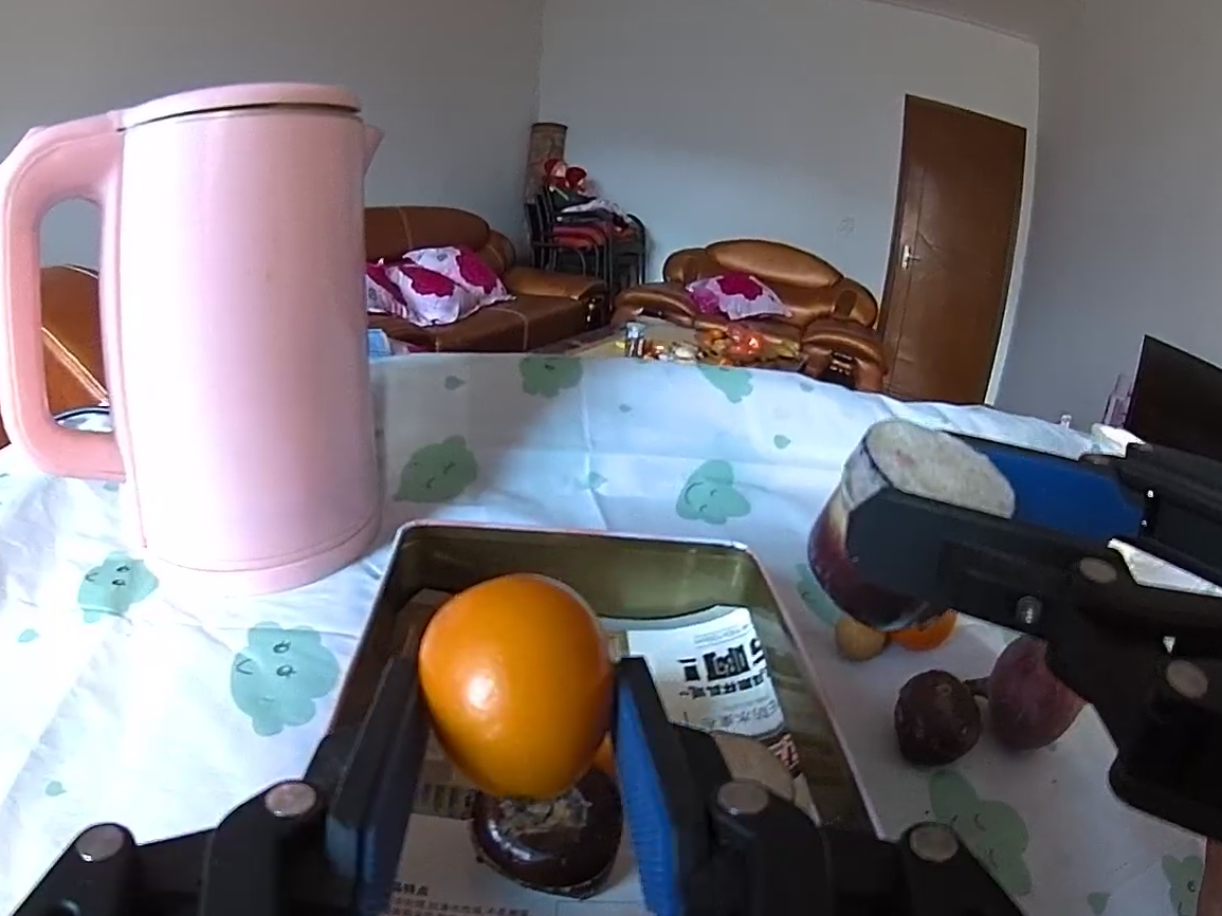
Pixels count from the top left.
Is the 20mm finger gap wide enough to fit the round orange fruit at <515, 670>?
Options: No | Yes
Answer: No
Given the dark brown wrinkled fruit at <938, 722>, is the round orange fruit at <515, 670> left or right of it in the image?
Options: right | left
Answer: left
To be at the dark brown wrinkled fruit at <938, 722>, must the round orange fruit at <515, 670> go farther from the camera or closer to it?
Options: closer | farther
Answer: farther
